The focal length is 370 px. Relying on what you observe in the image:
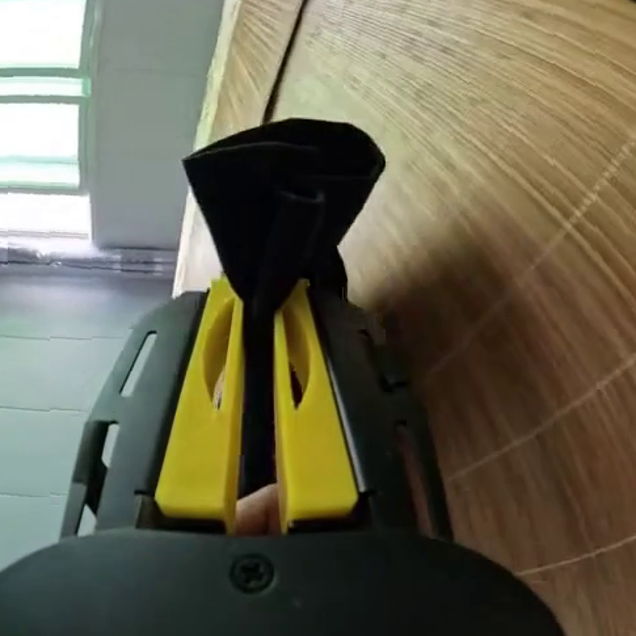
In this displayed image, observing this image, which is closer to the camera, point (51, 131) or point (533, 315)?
point (533, 315)

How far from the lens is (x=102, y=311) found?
2541mm

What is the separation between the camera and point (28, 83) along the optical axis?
1.457 meters

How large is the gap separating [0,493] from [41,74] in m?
2.522

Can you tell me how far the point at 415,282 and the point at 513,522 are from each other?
0.158 m

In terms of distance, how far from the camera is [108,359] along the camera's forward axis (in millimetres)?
2316

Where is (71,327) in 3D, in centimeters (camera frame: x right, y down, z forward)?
(-182.5, 8.8, 235.0)

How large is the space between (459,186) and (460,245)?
3.7 cm

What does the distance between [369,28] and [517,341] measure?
30.8 cm

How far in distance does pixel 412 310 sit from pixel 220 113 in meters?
0.975

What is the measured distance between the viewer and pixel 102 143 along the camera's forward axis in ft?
6.094

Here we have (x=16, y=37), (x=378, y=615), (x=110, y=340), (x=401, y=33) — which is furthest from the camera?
(x=110, y=340)

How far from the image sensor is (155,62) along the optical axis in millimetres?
1574

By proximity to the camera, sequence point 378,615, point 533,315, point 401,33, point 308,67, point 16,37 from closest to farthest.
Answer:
point 378,615
point 533,315
point 401,33
point 308,67
point 16,37

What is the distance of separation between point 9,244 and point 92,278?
748 millimetres

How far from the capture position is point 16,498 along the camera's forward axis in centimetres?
153.9

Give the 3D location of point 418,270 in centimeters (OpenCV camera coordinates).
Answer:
(6.9, -3.1, 24.5)

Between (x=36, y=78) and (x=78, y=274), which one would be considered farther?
(x=78, y=274)

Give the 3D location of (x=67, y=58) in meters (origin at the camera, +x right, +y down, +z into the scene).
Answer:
(-1.386, -1.493, 1.455)

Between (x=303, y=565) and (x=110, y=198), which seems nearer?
(x=303, y=565)

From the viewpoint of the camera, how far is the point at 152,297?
2794 millimetres

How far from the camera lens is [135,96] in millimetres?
1694

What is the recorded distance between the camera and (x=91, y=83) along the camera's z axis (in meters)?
1.541
